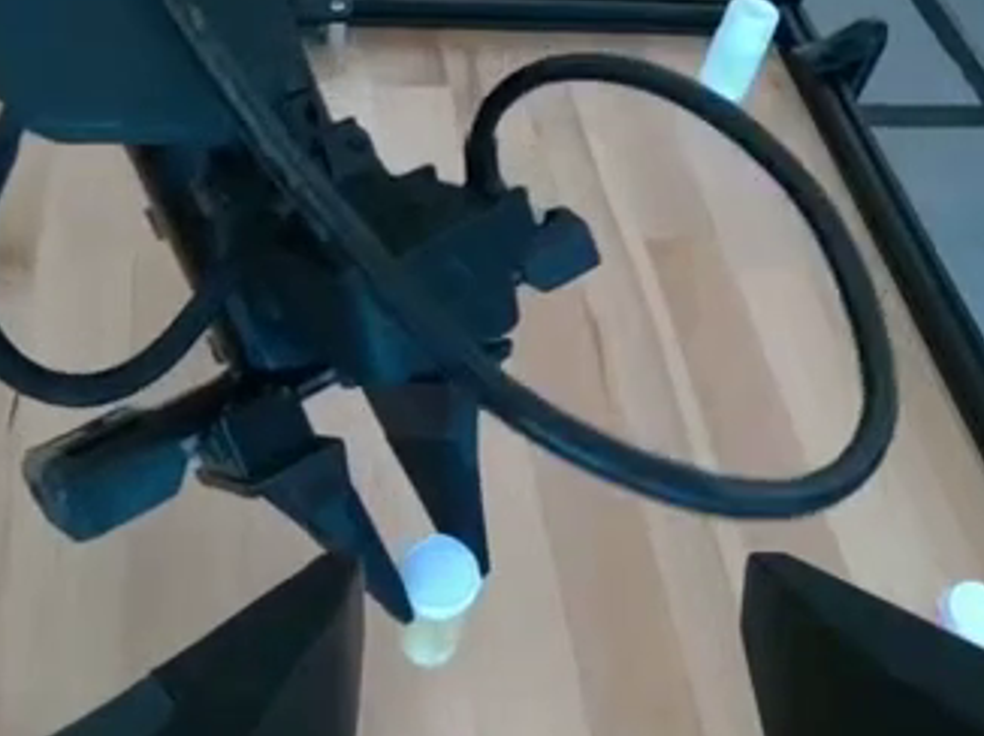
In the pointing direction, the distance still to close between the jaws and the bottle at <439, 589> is 170 mm.
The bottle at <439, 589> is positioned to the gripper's left.
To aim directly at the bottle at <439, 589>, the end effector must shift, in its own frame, down.
